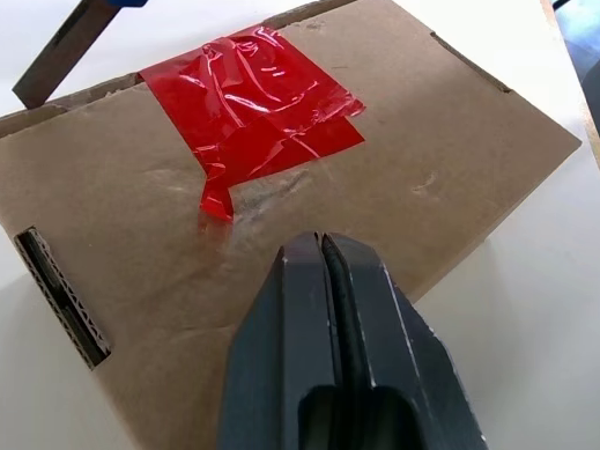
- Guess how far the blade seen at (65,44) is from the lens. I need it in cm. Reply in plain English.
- In this image, the depth of the blade seen at (65,44) is roughly 12.1 cm.
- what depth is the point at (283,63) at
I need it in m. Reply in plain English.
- The point at (283,63) has a depth from the camera of 0.153 m.
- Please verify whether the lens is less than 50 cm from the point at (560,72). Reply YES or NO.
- YES
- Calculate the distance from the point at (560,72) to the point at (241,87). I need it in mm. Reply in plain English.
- distance from the point at (560,72) to the point at (241,87) is roughly 231 mm
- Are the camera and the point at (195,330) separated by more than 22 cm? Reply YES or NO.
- NO
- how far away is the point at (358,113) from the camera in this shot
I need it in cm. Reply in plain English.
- The point at (358,113) is at a depth of 14.4 cm.
